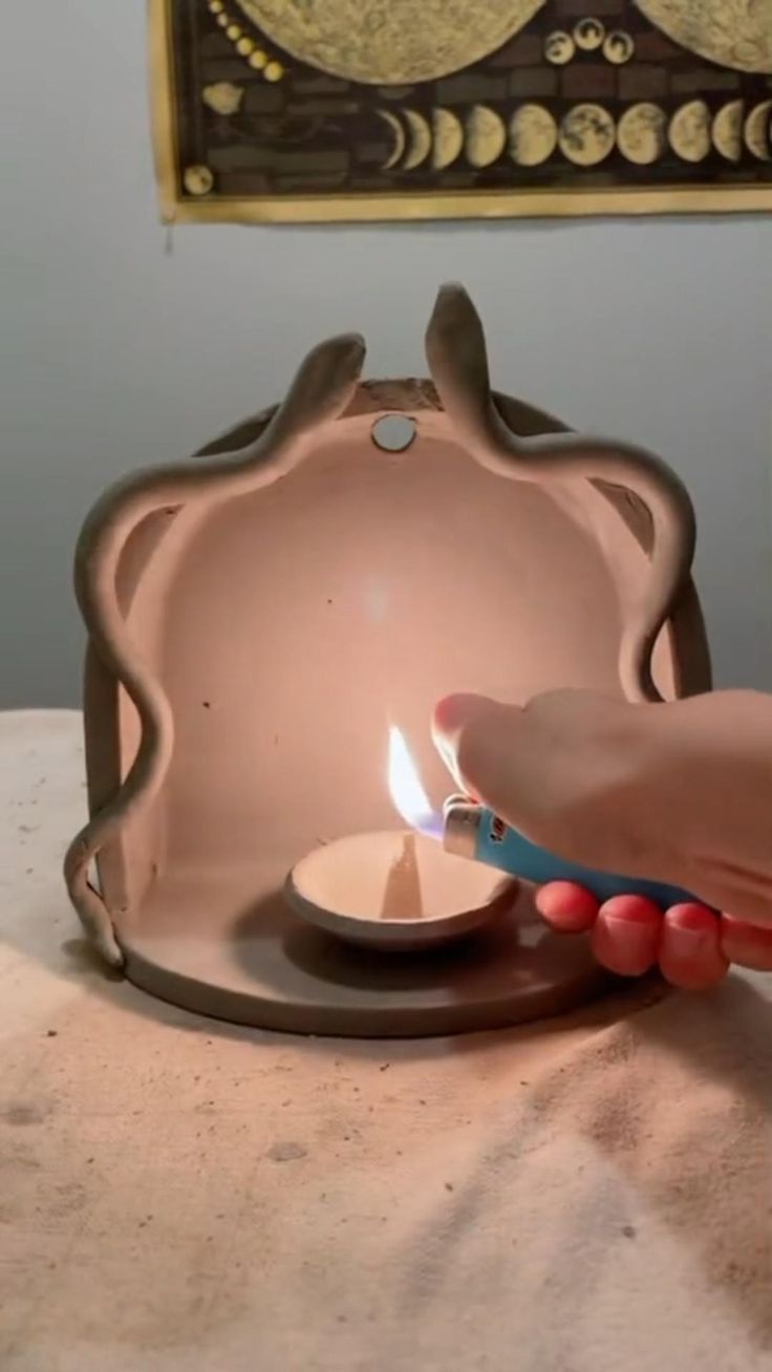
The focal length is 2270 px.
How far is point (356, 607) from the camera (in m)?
0.681
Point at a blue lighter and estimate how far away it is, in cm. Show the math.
Pixel: (536, 859)
Opposite edges: (443, 823), (692, 900)
Span in the image = sqrt((692 - 443)^2 + (900 - 823)^2) = 261 px
Actual span: about 6.8 cm
Distance from the camera = focal length * actual span / span in the image = 2270 * 6.8 / 261 = 59.1 cm
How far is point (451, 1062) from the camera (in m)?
0.575
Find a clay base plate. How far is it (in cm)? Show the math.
Pixel: (343, 979)
Opposite edges: (125, 945), (606, 987)
Span in the image = sqrt((606 - 125)^2 + (987 - 945)^2) = 483 px
Actual span: about 12.9 cm
Distance from the camera = focal length * actual span / span in the image = 2270 * 12.9 / 483 = 60.6 cm
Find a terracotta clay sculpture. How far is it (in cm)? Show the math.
Pixel: (340, 660)
Opposite edges: (197, 1006), (477, 320)
Span in the image = sqrt((477 - 197)^2 + (1006 - 320)^2) = 741 px
Actual span: about 21.2 cm
Distance from the camera = focal length * actual span / span in the image = 2270 * 21.2 / 741 = 64.9 cm
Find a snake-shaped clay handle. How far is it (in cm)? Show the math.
Pixel: (108, 620)
Opposite edges: (81, 922), (328, 341)
Span in the image = sqrt((328 - 81)^2 + (922 - 341)^2) = 631 px
Actual span: about 16.6 cm
Distance from the camera = focal length * actual span / span in the image = 2270 * 16.6 / 631 = 59.7 cm
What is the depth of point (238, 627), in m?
0.672
